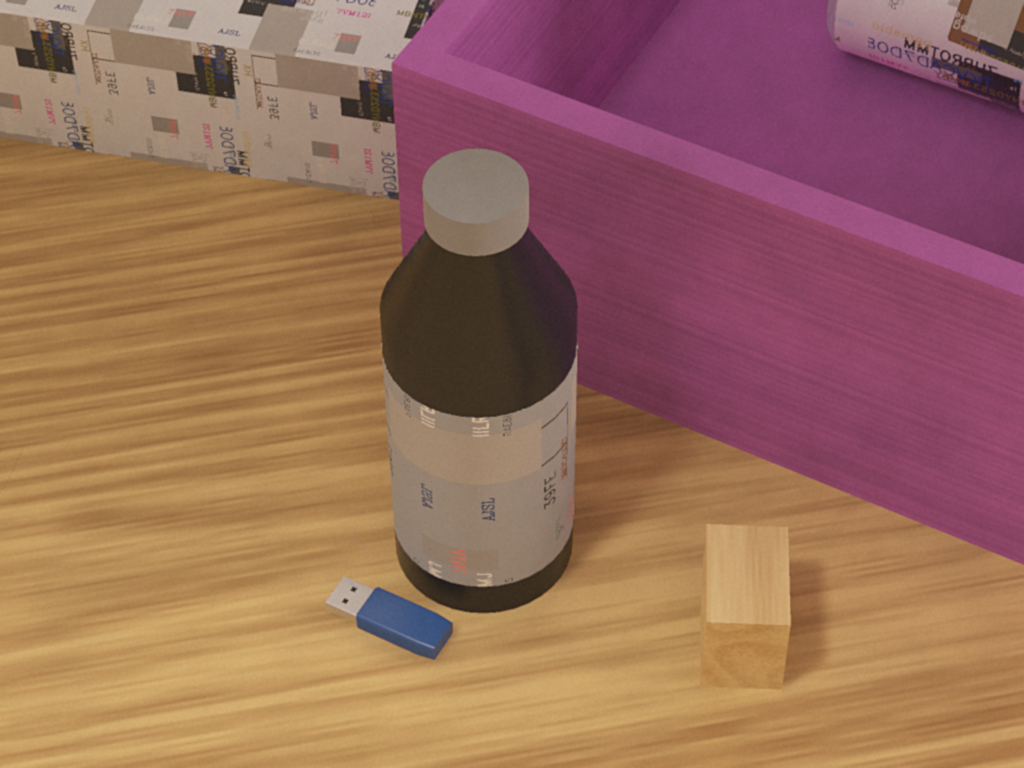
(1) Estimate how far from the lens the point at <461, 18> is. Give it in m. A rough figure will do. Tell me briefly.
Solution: The z-distance from the camera to the point at <461, 18> is 0.82 m.
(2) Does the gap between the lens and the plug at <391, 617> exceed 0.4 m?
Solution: Yes
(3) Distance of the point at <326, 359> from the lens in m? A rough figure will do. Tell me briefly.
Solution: The z-distance from the camera to the point at <326, 359> is 0.88 m.
